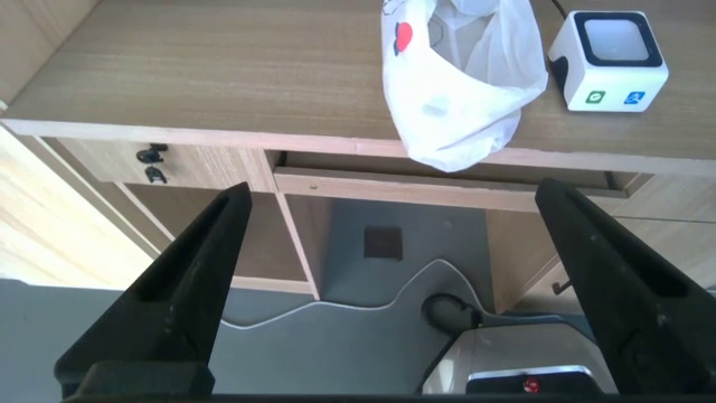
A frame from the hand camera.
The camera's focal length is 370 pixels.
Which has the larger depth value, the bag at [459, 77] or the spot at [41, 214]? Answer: spot at [41, 214]
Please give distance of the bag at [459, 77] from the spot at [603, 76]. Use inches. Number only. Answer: 8.4
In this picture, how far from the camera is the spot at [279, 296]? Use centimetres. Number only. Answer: 104.8
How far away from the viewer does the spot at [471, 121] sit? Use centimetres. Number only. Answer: 35.5
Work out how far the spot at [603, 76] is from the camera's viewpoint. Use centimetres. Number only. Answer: 41.2
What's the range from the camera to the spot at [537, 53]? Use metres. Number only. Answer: 0.448
